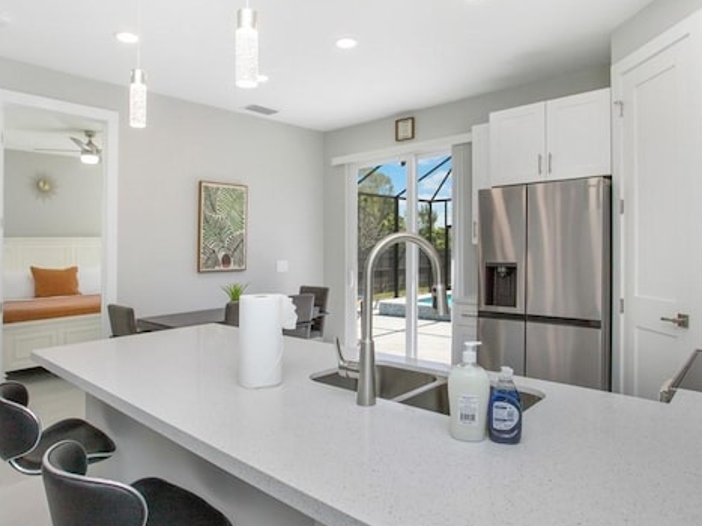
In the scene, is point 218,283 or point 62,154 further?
point 62,154

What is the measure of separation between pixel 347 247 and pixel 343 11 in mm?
3043

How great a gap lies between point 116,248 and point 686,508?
382cm

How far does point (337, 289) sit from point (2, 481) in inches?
137

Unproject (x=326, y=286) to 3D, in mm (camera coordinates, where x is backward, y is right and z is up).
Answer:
(-5501, -292, -264)

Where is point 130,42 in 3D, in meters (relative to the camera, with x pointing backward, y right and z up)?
(-2.89, -1.42, 1.42)

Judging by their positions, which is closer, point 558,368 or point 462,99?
point 558,368

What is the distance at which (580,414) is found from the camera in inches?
49.1

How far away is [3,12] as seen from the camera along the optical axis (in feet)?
8.07

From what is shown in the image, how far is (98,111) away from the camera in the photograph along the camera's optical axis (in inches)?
140

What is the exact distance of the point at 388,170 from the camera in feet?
16.7

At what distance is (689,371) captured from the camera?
1.77 m

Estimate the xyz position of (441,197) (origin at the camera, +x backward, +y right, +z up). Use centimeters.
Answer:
(-470, 88, 65)

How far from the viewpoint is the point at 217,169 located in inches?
175

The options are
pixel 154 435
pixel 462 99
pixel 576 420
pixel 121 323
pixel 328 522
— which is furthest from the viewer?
pixel 462 99

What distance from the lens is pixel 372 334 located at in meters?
1.29

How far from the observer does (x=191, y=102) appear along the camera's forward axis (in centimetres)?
418

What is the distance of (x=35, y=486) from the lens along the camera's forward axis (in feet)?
8.43

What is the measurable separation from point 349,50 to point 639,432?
9.06 ft

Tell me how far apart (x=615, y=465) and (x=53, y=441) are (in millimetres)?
1765

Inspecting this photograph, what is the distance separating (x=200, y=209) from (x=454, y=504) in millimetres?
3900

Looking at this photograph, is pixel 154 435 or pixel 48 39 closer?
pixel 154 435

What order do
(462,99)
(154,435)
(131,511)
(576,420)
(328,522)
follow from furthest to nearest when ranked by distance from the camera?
(462,99)
(154,435)
(576,420)
(131,511)
(328,522)
